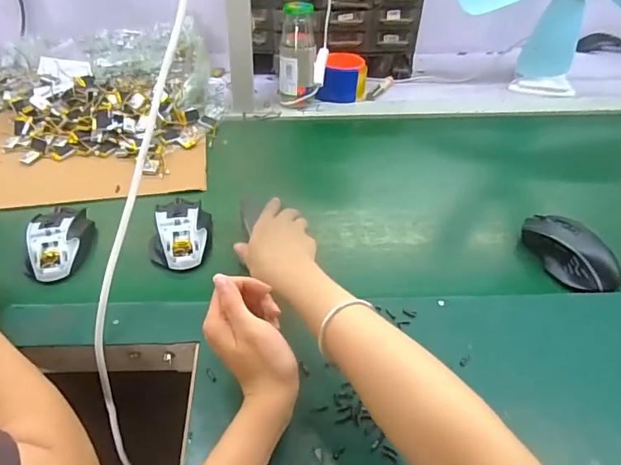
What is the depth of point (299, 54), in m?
0.757
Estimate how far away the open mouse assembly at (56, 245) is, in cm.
58.2
